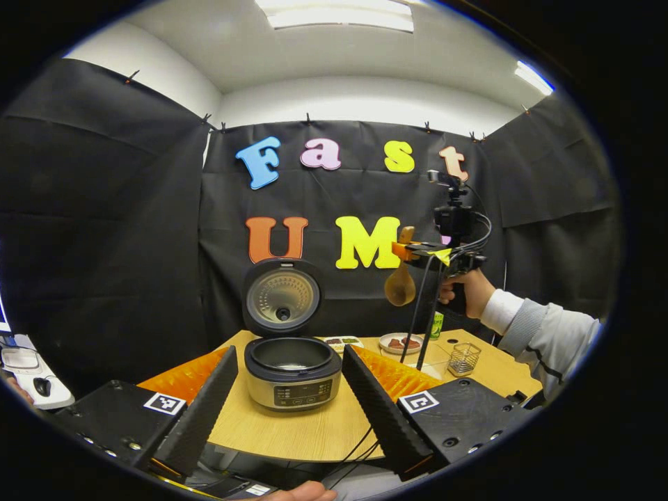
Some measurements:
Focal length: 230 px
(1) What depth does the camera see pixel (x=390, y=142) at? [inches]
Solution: Looks like 44.5 in.
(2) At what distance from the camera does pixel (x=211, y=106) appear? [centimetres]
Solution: That's 140.0 cm.
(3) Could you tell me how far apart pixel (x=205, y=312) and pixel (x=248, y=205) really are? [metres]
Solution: 0.685 m
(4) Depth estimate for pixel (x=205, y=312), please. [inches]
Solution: 38.6 in.
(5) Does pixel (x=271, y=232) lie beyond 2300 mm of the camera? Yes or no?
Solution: No.
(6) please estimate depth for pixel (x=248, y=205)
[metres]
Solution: I'd estimate 1.065 m.
